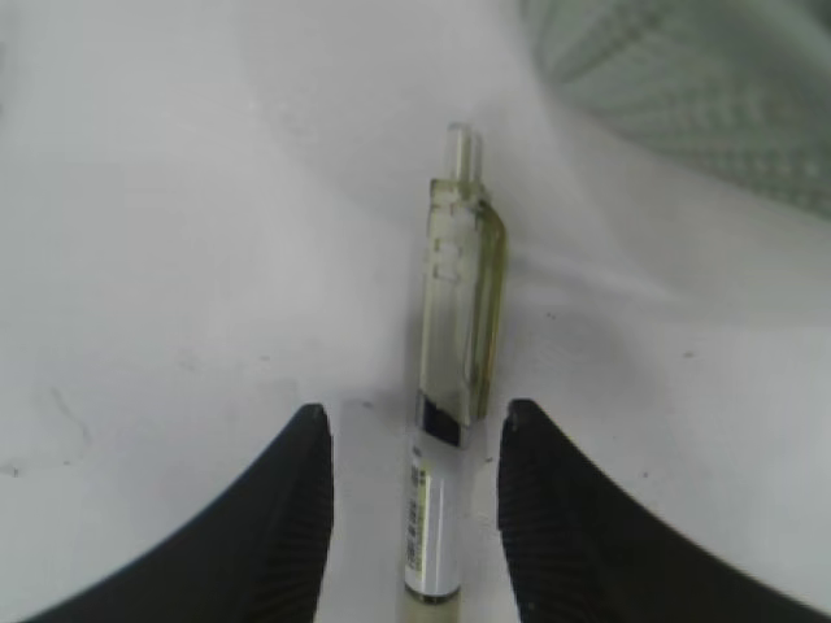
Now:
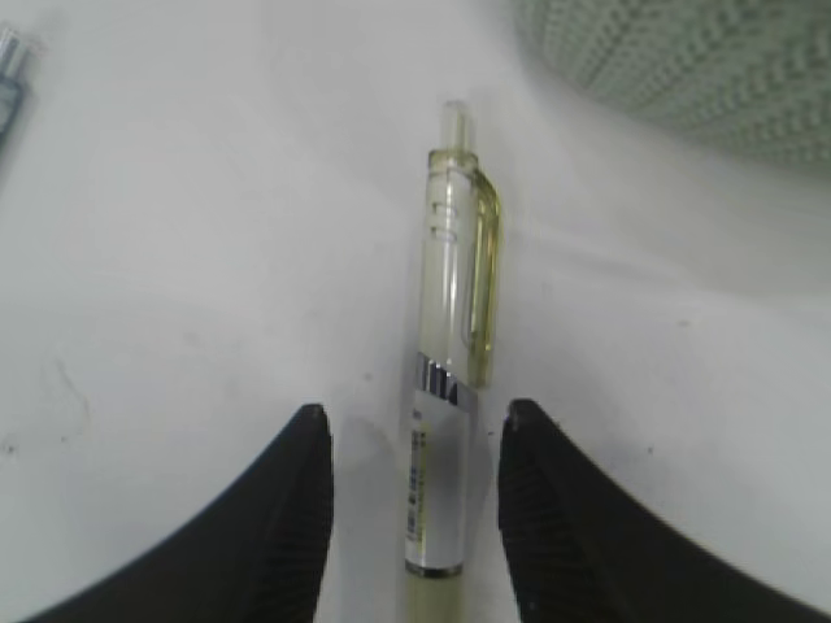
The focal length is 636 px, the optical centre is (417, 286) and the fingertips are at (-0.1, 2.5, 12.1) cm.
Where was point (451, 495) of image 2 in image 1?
[449, 527]
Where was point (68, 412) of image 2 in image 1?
[67, 437]
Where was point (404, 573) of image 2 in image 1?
[405, 593]
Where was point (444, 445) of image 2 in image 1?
[444, 482]
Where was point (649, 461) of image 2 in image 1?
[644, 484]
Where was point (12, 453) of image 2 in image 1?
[17, 475]
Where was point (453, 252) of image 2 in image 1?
[456, 291]
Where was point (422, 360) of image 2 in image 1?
[423, 399]
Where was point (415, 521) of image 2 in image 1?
[414, 552]
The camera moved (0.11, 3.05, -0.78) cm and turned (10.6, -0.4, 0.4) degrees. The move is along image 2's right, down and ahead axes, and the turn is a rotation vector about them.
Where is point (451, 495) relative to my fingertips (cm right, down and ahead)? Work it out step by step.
Same point in image 1: (449, 527)
Lens distortion: small
With the camera's turn undone = (449, 527) rotated by (-10.6, 0.4, -0.4) degrees = (459, 673)
Shift in y = 673 − 495 = 178 px
Pixels from centre = 673 − 286 = 387 px
Depth = (focal length × move down − pixels from centre × move ahead) ÷ shift = (636 × 3.05 − 387 × (-0.78)) ÷ 178 = (1939.8 − (-301.86)) ÷ 178 = 2241.66 ÷ 178 = 12.6 cm
Right of the camera = (x − centre x) × depth ÷ focal length = (451 − 417) × 12.6 ÷ 636 = 0.7 cm
Down from the camera = (y − centre y) × depth ÷ focal length = (495 − 286) × 12.6 ÷ 636 = 4.1 cm
From the fingertips = (right, down, depth) − fingertips = (0.7, 4.1, 12.6) − (-0.1, 2.5, 12.1) = (0.8, 1.6, 0.5) cm
If I closed now, would that point be between the fingertips? maybe
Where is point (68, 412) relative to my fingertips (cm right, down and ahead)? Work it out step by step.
Same point in image 1: (67, 437)
Lens distortion: small
With the camera's turn undone = (67, 437) rotated by (-10.6, 0.4, -0.4) degrees = (52, 570)
Shift in y = 570 − 412 = 158 px
Pixels from centre = 570 − 286 = 284 px
Depth = (focal length × move down − pixels from centre × move ahead) ÷ shift = (636 × 3.05 − 284 × (-0.78)) ÷ 158 = (1939.8 − (-221.52)) ÷ 158 = 2161.32 ÷ 158 = 13.7 cm
Right of the camera = (x − centre x) × depth ÷ focal length = (68 − 417) × 13.7 ÷ 636 = -7.5 cm
Down from the camera = (y − centre y) × depth ÷ focal length = (412 − 286) × 13.7 ÷ 636 = 2.7 cm
From the fingertips = (right, down, depth) − fingertips = (-7.5, 2.7, 13.7) − (-0.1, 2.5, 12.1) = (-7.4, 0.2, 1.6) cm
If I closed now, would that point be between the fingertips? no
